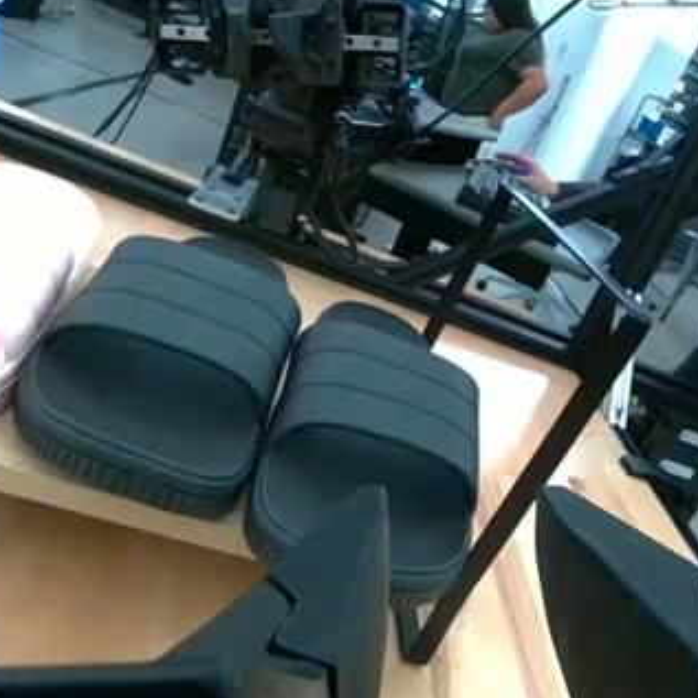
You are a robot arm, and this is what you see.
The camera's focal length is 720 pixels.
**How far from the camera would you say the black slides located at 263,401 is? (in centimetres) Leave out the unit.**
28.0

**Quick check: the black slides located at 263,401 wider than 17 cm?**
Nope

